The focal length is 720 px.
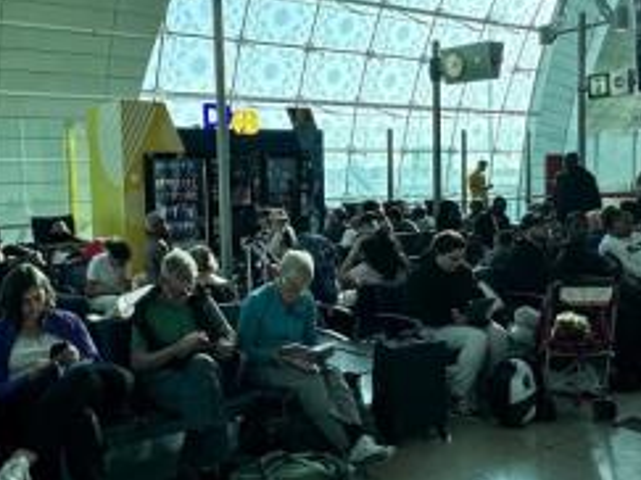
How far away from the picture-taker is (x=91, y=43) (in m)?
15.9

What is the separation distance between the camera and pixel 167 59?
57.4 ft

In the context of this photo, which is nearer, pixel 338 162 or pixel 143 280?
pixel 143 280

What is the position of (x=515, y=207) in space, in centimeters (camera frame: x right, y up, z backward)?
(492, 84, -2037)

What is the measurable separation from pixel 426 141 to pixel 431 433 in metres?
18.5

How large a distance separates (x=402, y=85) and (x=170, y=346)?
1874cm

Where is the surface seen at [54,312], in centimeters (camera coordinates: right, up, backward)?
(-127, -34, -324)

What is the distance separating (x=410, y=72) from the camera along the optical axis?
70.5 feet

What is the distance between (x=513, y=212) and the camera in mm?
21108

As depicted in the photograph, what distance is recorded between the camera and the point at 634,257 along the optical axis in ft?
21.5

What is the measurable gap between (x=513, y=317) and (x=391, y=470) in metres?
2.18

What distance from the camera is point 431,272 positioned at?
510 cm

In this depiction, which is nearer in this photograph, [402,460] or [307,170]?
[402,460]

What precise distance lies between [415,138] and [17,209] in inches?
495

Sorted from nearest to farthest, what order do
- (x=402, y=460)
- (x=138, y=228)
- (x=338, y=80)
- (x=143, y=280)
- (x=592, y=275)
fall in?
(x=402, y=460), (x=592, y=275), (x=143, y=280), (x=138, y=228), (x=338, y=80)

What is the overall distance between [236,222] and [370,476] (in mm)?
6955

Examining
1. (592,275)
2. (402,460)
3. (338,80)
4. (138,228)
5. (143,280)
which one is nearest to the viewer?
(402,460)

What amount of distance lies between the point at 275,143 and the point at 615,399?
7290 mm

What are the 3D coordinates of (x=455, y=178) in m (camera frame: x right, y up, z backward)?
(4.24, 2.04, -25.47)

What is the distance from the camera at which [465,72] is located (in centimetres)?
1259

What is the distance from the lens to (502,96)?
2508 cm

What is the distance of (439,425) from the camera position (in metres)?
4.49
